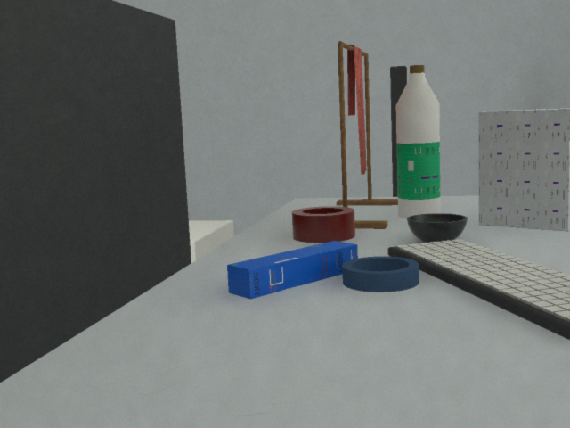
How much distance separates the camera from the keyboard at (x=497, y=280)?
(A) 0.22 m
(B) 0.42 m
(C) 0.82 m
(D) 0.11 m
(C) 0.82 m
I want to know how far the bowl at (x=436, y=229) is from the camera.
(A) 1.10 m
(B) 2.05 m
(C) 3.84 m
(D) 0.59 m
(A) 1.10 m
Checking: how far is pixel (x=102, y=301) from my camera right now?
(A) 1.42 m
(B) 2.94 m
(A) 1.42 m
